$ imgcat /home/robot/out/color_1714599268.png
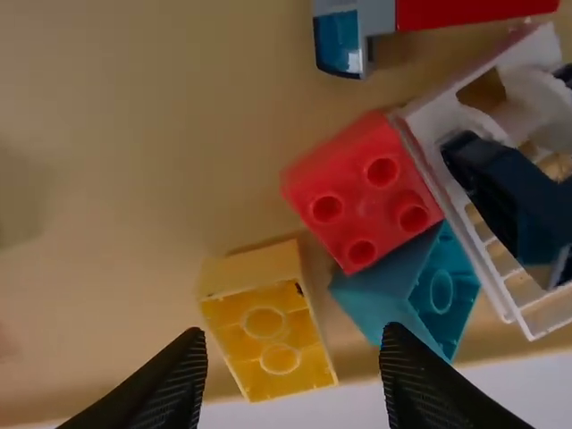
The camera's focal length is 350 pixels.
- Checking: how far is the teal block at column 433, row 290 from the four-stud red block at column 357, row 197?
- 3.9 centimetres
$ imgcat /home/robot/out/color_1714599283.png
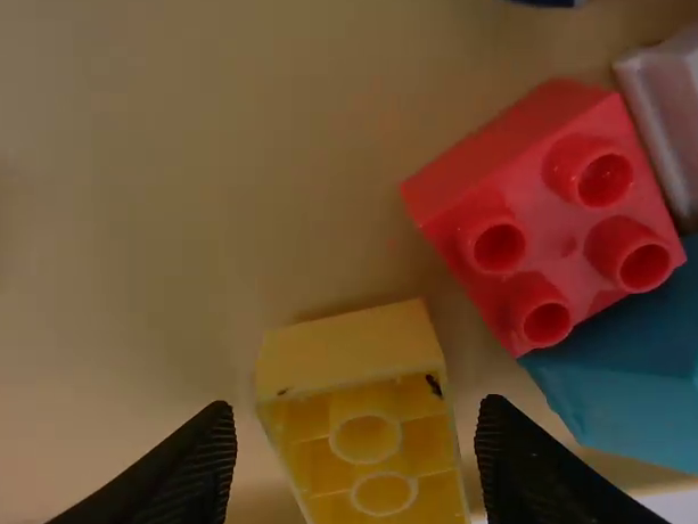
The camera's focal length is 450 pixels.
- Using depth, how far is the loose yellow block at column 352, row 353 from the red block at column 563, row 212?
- 4.2 centimetres
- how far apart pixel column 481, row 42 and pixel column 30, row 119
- 7.6 centimetres
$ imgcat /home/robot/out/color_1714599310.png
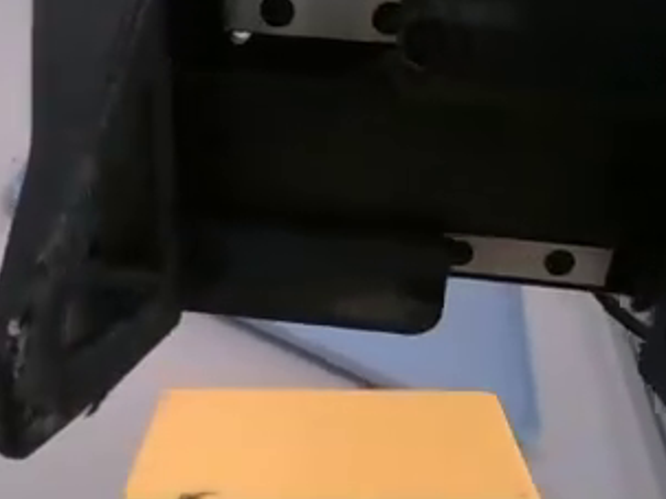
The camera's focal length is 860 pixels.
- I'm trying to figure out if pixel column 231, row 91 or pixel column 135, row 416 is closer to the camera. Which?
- pixel column 231, row 91
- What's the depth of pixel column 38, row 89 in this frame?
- 11.3 centimetres
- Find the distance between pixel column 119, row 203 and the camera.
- 12.1 centimetres
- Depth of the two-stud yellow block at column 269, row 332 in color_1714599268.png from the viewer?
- 10.9 centimetres
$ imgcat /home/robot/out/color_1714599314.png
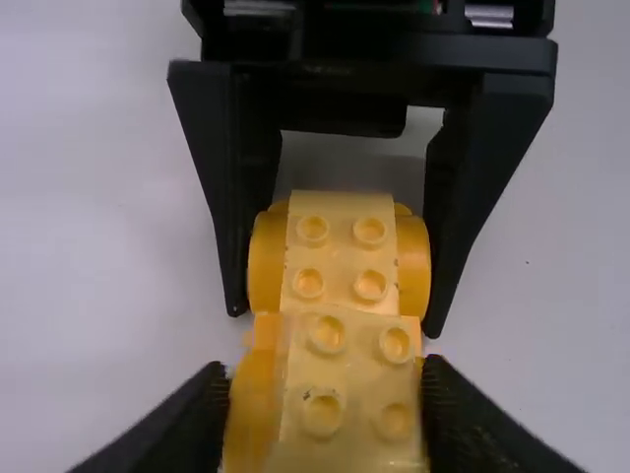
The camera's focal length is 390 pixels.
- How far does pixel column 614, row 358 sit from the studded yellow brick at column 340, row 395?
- 11.5 centimetres
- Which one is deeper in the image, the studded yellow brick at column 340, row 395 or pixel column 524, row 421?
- pixel column 524, row 421
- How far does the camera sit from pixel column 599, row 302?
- 14.6 centimetres
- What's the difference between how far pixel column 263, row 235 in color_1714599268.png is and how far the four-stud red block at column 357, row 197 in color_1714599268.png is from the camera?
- 2.6 centimetres
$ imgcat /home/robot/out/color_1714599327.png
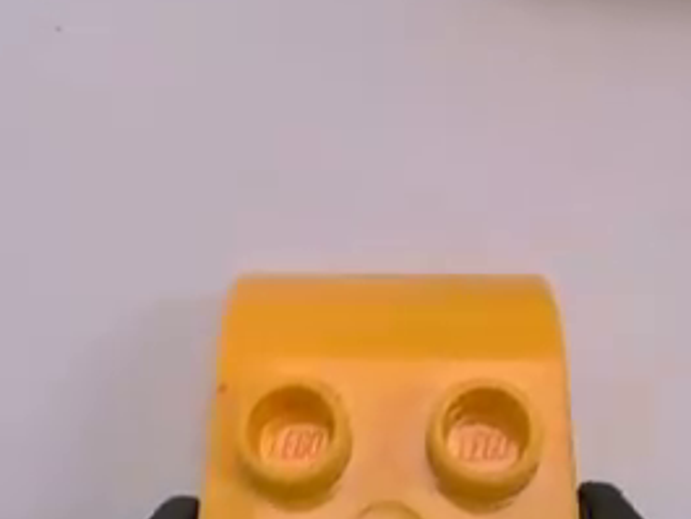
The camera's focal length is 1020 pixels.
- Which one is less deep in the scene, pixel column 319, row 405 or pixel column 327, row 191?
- pixel column 319, row 405
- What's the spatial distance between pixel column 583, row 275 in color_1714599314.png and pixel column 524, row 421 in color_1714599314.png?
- 6.4 centimetres
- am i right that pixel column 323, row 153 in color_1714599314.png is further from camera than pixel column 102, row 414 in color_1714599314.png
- yes
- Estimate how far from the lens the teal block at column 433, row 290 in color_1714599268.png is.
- 10.5 centimetres
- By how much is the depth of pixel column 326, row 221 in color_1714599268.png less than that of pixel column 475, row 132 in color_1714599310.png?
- 5.8 centimetres
